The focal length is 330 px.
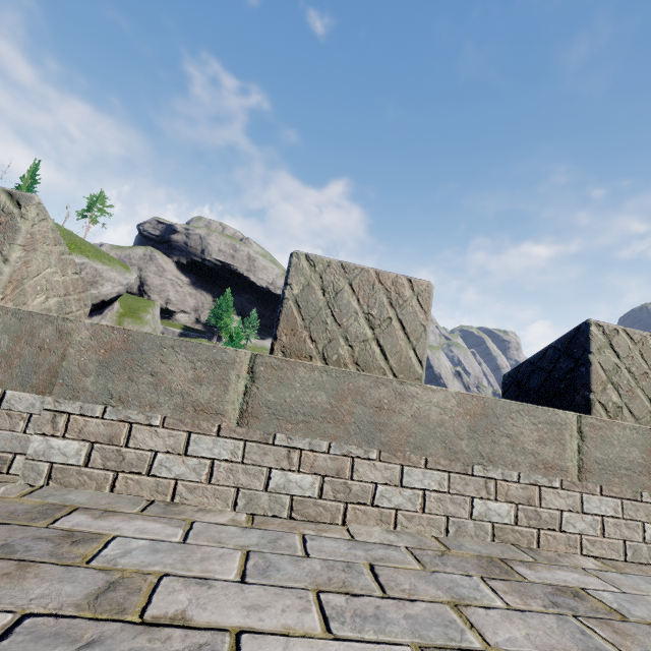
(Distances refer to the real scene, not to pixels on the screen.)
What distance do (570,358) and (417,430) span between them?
2085mm

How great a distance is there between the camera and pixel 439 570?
1803 mm

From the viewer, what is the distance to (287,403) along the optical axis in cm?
233

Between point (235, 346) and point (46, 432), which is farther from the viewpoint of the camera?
point (235, 346)

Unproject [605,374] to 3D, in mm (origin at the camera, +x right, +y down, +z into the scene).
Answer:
(2702, 476, 3139)

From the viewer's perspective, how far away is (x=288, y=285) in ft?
9.14

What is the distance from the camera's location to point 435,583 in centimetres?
166

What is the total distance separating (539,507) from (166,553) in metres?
2.60

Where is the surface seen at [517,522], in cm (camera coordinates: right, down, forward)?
(144, 148, 245)

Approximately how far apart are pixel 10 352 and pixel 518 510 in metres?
3.73

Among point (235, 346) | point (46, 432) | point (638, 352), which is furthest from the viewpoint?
point (235, 346)

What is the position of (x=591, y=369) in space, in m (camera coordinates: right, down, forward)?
(2.56, 0.43, 3.13)

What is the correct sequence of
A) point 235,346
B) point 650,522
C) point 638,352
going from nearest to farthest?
point 650,522 < point 638,352 < point 235,346

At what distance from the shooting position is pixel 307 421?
91.6 inches

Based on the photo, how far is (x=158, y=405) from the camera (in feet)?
7.17

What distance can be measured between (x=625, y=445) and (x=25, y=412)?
14.6 feet

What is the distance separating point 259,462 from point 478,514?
166 cm

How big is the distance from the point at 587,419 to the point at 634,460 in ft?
1.68

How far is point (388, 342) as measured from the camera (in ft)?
9.30

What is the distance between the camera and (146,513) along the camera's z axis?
1.93 m

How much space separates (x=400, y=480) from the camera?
2.36m

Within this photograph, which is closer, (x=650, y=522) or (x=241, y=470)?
(x=241, y=470)

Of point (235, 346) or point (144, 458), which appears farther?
point (235, 346)
